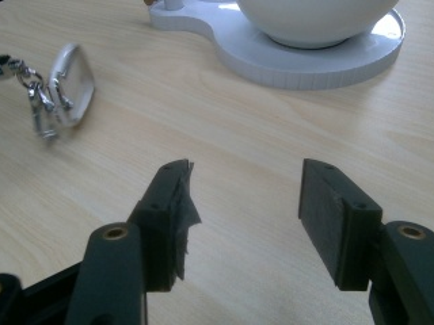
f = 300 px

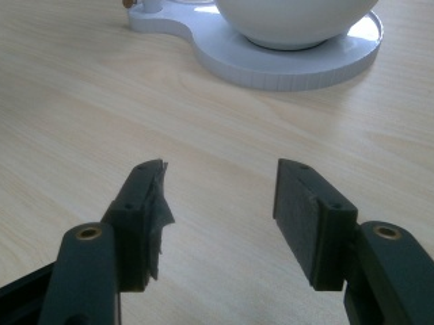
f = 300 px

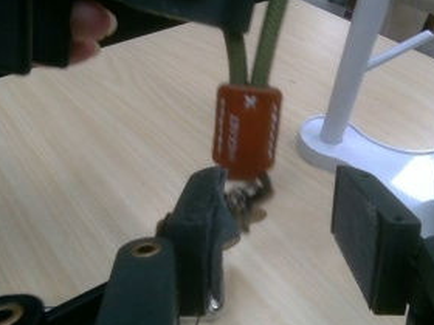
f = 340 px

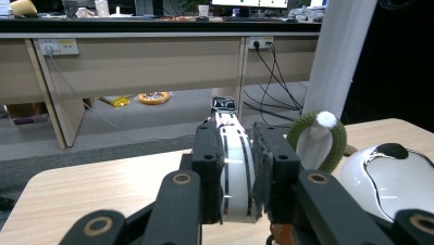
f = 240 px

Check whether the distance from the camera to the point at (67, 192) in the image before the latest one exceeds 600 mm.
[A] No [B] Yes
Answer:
A
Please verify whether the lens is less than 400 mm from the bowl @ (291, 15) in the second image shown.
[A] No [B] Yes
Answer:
B
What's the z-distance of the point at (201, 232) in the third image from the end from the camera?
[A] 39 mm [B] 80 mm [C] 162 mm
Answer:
C
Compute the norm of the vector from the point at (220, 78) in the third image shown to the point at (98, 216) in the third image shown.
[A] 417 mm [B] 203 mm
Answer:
B
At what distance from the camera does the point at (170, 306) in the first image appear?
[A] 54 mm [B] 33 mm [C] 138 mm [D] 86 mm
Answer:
C
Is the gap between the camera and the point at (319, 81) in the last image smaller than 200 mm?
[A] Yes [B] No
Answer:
A
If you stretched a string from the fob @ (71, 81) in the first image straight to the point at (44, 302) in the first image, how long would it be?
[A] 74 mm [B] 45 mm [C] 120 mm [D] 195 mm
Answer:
D
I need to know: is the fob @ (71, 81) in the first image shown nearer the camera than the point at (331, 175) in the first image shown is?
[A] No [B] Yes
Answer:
A
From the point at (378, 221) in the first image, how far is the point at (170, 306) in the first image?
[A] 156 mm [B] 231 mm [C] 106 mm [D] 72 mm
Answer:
C
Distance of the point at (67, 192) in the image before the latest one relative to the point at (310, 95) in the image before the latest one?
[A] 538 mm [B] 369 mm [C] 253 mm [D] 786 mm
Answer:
C
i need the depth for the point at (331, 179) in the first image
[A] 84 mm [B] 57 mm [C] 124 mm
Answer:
A
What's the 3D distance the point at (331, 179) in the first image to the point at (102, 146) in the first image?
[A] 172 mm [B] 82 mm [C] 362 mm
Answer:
A
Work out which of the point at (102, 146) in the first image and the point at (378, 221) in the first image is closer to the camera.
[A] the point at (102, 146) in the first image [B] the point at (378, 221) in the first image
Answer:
B
